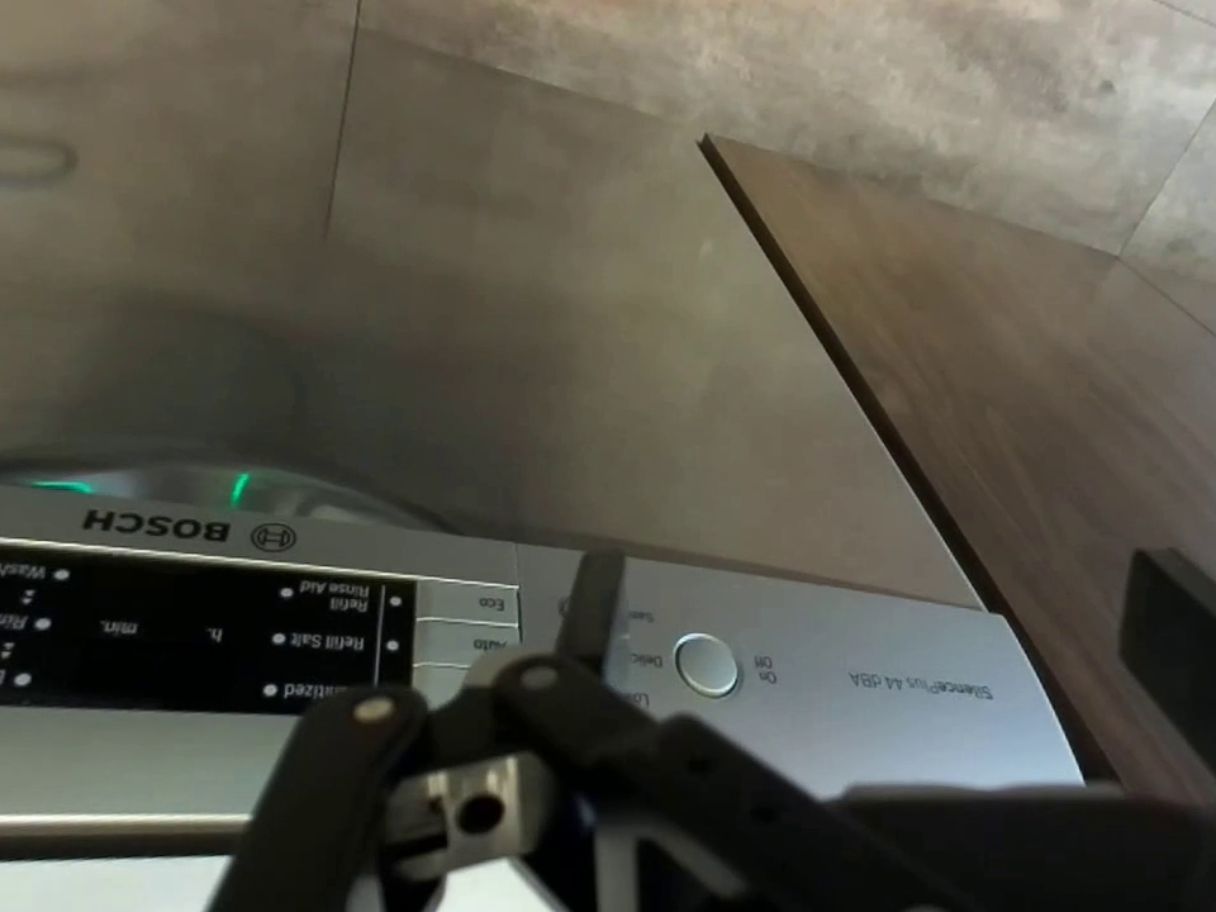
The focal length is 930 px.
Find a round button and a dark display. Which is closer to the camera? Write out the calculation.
Round button: pixel (708, 669), depth ~ 29.1 cm
Dark display: pixel (33, 625), depth ~ 22.2 cm
Compare the depths: 22.2 < 29.1
Closer to the camera: dark display
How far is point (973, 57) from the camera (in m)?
0.969
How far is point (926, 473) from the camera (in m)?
0.471
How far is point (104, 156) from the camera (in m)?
0.441
